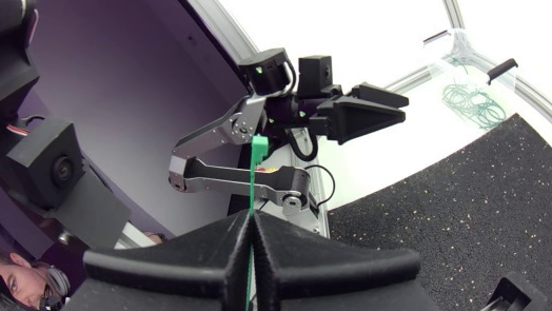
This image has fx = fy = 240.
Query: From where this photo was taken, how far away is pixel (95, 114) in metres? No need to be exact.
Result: 1.2 m
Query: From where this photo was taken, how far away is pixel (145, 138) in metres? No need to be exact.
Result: 1.5 m
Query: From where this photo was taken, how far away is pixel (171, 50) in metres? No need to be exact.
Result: 2.2 m
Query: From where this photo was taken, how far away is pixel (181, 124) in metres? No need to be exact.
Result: 2.0 m
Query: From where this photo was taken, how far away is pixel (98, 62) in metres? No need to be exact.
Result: 1.3 m
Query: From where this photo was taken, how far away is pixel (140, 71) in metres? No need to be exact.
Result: 1.7 m
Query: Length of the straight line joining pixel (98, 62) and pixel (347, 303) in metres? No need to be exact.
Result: 1.9 m
